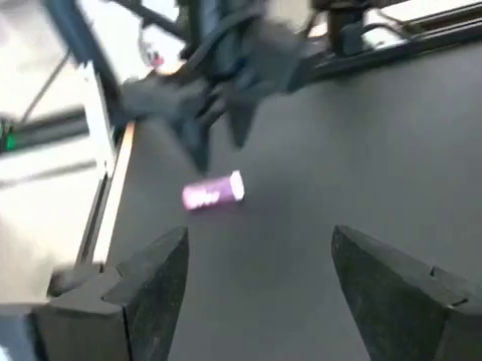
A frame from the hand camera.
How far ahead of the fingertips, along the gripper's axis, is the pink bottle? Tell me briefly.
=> 0.230 metres ahead.
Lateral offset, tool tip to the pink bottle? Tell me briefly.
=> Best guess: 0.028 metres left.
